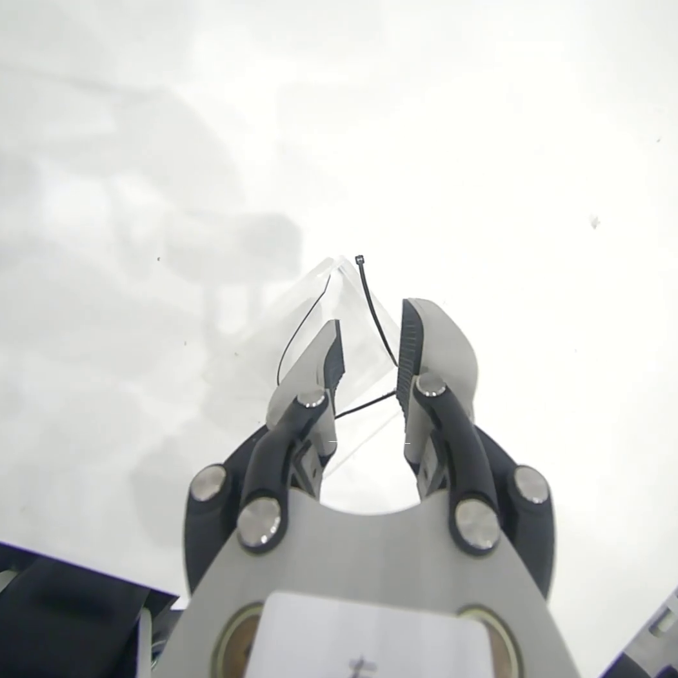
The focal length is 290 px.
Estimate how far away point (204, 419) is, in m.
0.187
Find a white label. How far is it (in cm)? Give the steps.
Pixel: (306, 637)
Opposite edges: (256, 636), (488, 636)
Size in pixels = 488 - 256 = 232 px
Actual size: about 3.7 cm
Depth = focal length * actual size / size in pixels = 290 * 3.7 / 232 = 4.6 cm
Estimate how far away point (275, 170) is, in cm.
17.1
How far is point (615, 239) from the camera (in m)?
0.245
